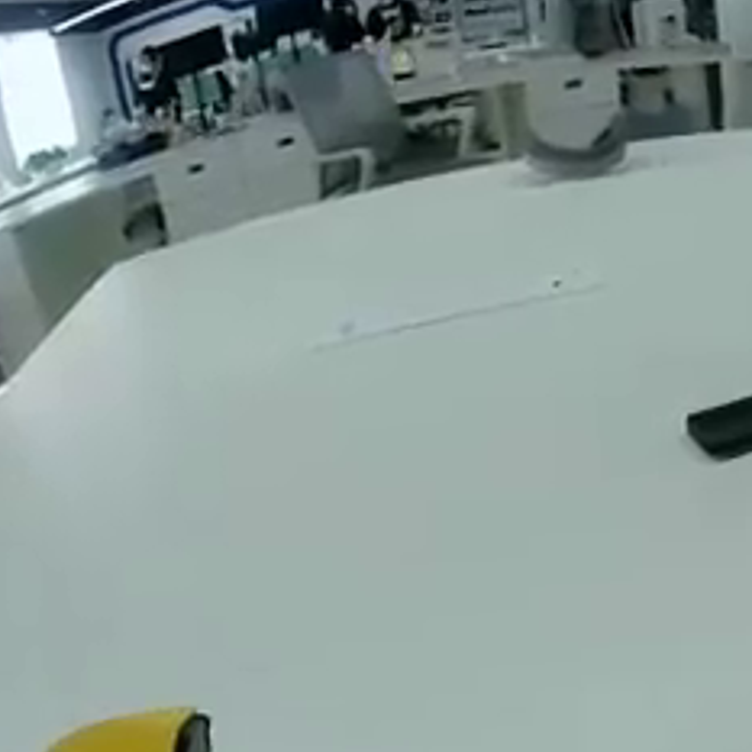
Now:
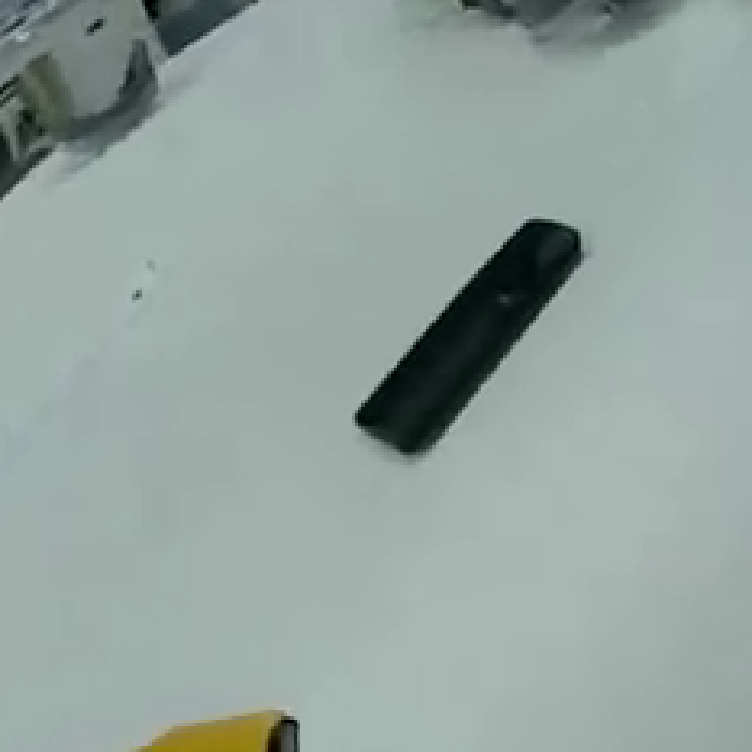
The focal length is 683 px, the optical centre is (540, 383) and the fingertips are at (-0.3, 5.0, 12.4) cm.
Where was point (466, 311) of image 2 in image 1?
out of view
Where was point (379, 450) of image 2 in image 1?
[691, 448]
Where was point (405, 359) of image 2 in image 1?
[739, 401]
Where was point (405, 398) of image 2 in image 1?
[729, 422]
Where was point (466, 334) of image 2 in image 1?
out of view
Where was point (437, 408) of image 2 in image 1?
[747, 439]
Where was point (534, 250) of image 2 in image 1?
out of view
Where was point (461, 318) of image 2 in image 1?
out of view
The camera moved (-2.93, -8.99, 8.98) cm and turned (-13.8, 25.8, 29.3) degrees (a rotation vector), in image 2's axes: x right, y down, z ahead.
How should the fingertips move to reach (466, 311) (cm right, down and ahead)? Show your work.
Same point in image 1: out of view, so can't triangulate
Estimated depth ≈ 33.5 cm
Right of the camera = (x − centre x) × depth ÷ focal length = (466 − 540) × 33.5 ÷ 683 = -3.6 cm
Down from the camera = (y − centre y) × depth ÷ focal length = (311 − 383) × 33.5 ÷ 683 = -3.5 cm
From the fingertips = (right, down, depth) − fingertips = (-3.6, -3.5, 33.5) − (-0.3, 5.0, 12.4) = (-3.3, -8.5, 21.1) cm
Between the fingers? no
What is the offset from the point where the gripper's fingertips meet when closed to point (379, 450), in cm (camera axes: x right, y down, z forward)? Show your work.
Same point in image 1: (691, 448)
Lens distortion: small
Corrected for the turn = (691, 448) rotated by (13.8, -25.8, -29.3) degrees = (360, 283)
Parallax in y = 283 − 450 = -167 px
Pixels from centre = 283 − 383 = -100 px
Depth = (focal length × move down − pixels from centre × move ahead) ÷ parallax = (683 × (-8.99) − (-100) × 8.98) ÷ (-167) = (-6140.17 − (-898)) ÷ (-167) = -5242.17 ÷ (-167) = 31.4 cm
Right of the camera ≈ -7.6 cm
Down from the camera ≈ 3.1 cm
From the fingertips = (right, down, depth) − fingertips = (-7.6, 3.1, 31.4) − (-0.3, 5.0, 12.4) = (-7.3, -1.9, 19.0) cm
Between the fingers? no
